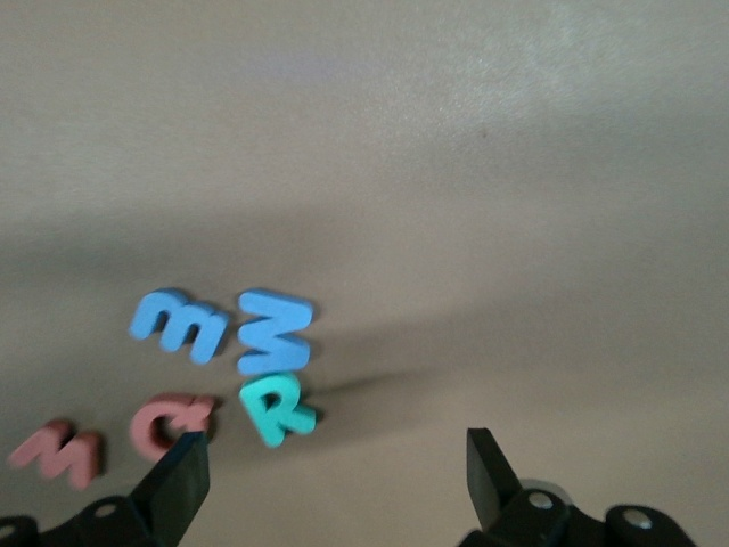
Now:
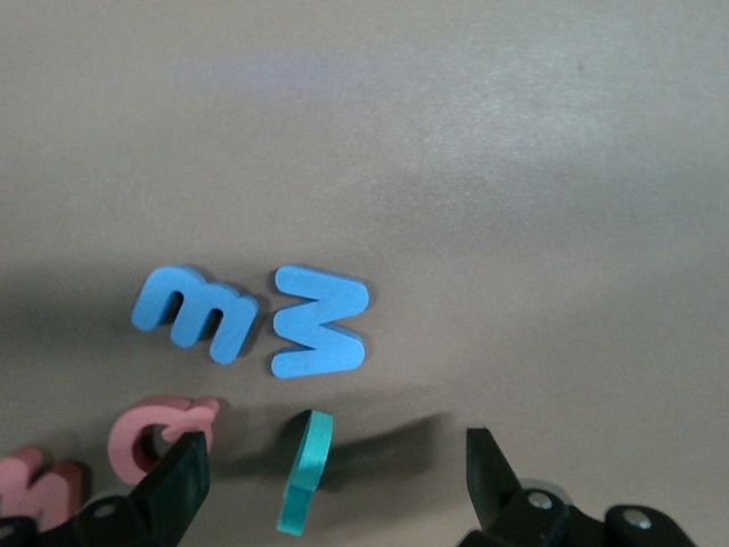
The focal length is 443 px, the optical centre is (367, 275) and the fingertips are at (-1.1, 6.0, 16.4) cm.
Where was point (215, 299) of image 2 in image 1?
[193, 316]
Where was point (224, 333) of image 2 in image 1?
[201, 341]
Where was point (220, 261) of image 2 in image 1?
[198, 285]
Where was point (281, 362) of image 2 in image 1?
[245, 363]
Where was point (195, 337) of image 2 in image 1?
[179, 344]
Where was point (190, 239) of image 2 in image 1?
[173, 269]
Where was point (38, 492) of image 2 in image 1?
[65, 454]
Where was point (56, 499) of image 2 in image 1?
[79, 460]
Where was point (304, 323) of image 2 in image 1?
[262, 335]
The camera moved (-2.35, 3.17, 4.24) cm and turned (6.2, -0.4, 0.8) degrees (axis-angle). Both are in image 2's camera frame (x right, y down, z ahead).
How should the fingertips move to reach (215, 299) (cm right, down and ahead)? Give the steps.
Match in image 1: (193, 316)
Lens distortion: small
Corrected for the turn = (193, 316) rotated by (-6.2, 0.4, -0.8) degrees = (195, 367)
Parallax in y = 367 - 299 = 68 px
Pixels from centre = 367 - 275 = 92 px
Depth = (focal length * move down - pixels from centre * move ahead) / parallax = (443 * 3.17 - 92 * 4.24) / 68 = (1404.31 - 390.08) / 68 = 1014.23 / 68 = 14.9 cm
Right of the camera = (x - centre x) * depth / focal length = (215 - 367) * 14.9 / 443 = -5.1 cm
Down from the camera = (y - centre y) * depth / focal length = (299 - 275) * 14.9 / 443 = 0.8 cm
Offset = (right, down, depth) - fingertips = (-5.1, 0.8, 14.9) - (-1.1, 6.0, 16.4) = (-4.0, -5.2, -1.5) cm
Is that point where the fingertips would close? no
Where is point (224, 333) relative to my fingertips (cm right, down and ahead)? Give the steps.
Match in image 1: (201, 341)
Lens distortion: small
Corrected for the turn = (201, 341) rotated by (-6.2, 0.4, -0.8) degrees = (202, 393)
Parallax in y = 393 - 333 = 60 px
Pixels from centre = 393 - 275 = 118 px
Depth = (focal length * move down - pixels from centre * move ahead) / parallax = (443 * 3.17 - 118 * 4.24) / 60 = (1404.31 - 500.32) / 60 = 903.99 / 60 = 15.1 cm
Right of the camera = (x - centre x) * depth / focal length = (224 - 367) * 15.1 / 443 = -4.9 cm
Down from the camera = (y - centre y) * depth / focal length = (333 - 275) * 15.1 / 443 = 2.0 cm
Offset = (right, down, depth) - fingertips = (-4.9, 2.0, 15.1) - (-1.1, 6.0, 16.4) = (-3.8, -4.0, -1.3) cm
Is that point where the fingertips would close? no
